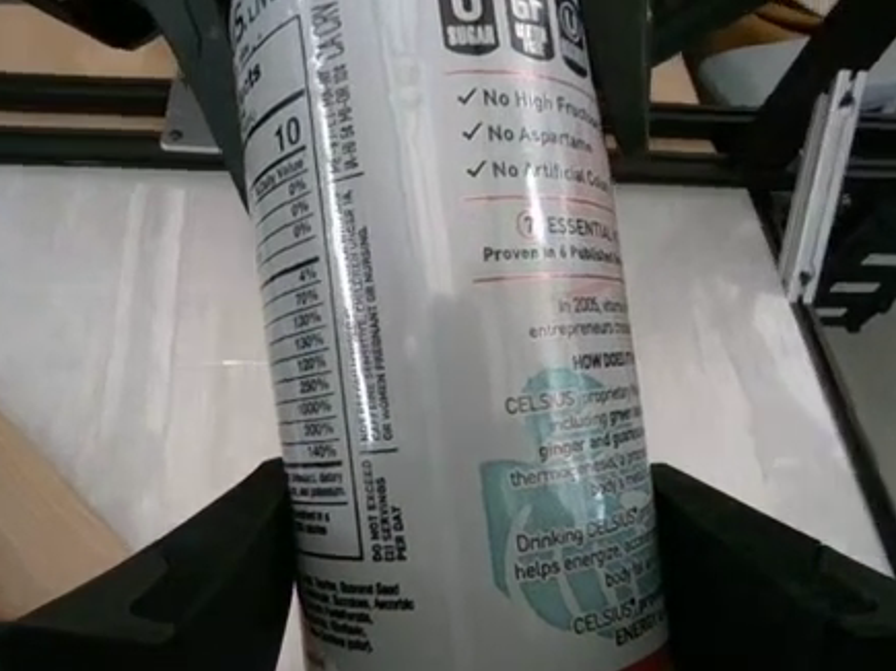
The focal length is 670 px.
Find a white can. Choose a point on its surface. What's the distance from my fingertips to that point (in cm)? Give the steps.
Where the fingertips would meet: pixel (452, 489), depth ≈ 11.0 cm
White can: pixel (445, 348), depth ≈ 7.6 cm
Ahead = object depth − fingertip depth = 7.6 − 11.0 = -3.4 cm
Right of the fingertips ≈ -0.4 cm
Down from the fingertips ≈ -2.2 cm
Distance = √(ahead² + right² + down²) = √((-3.4)² + (-0.4)² + (-2.2)²) = 4.1 cm
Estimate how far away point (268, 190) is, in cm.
8.9
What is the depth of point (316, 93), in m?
0.081
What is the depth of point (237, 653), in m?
0.077
